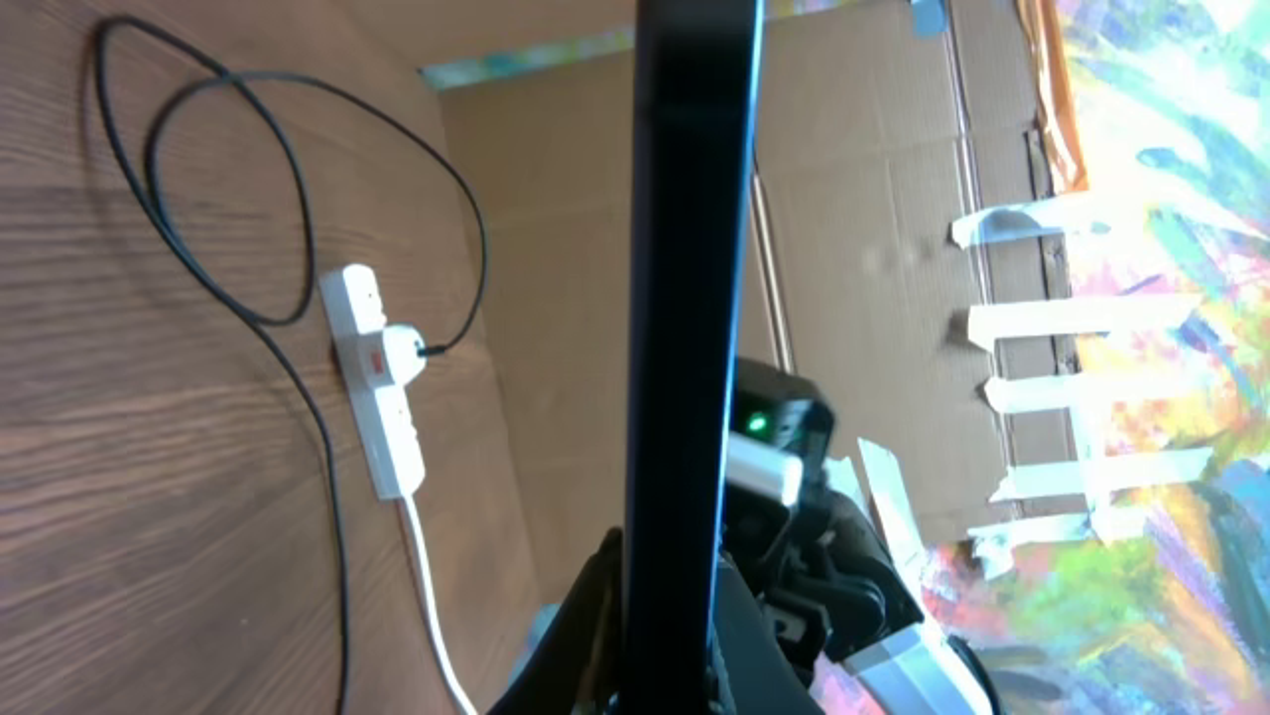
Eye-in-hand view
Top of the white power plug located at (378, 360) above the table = 6cm
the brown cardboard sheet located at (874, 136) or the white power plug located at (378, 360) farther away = the brown cardboard sheet
